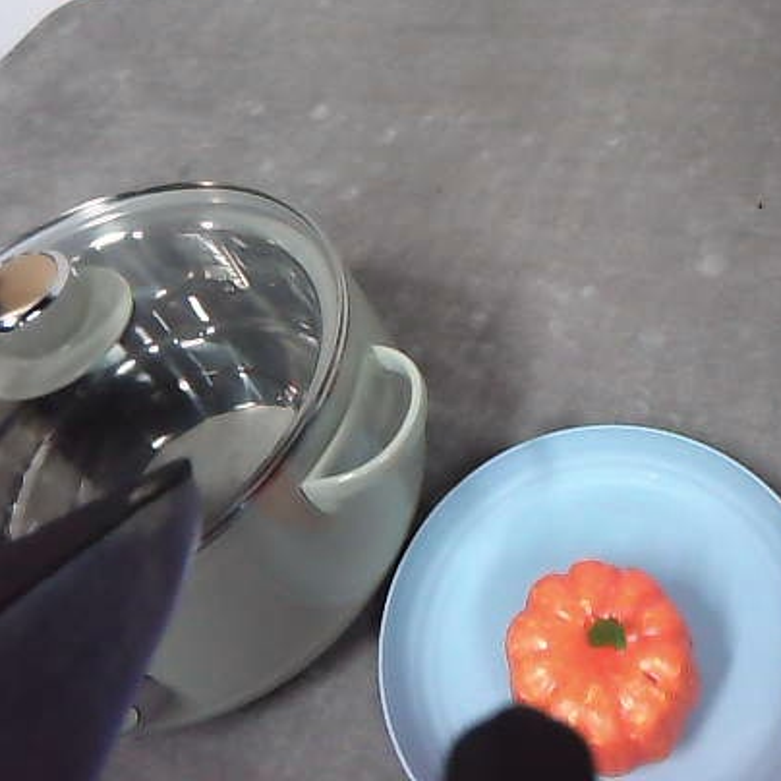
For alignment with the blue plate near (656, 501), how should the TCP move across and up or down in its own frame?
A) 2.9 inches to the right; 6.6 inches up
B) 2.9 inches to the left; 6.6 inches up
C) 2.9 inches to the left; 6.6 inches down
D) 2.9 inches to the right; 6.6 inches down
D

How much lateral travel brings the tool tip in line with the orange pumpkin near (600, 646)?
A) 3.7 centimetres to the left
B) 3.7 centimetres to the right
B

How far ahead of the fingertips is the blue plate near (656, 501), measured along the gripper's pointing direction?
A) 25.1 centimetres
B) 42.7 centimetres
A

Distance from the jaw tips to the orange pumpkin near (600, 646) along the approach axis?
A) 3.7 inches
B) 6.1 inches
B

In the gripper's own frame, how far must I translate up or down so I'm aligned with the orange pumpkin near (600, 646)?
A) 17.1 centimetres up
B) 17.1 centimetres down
B

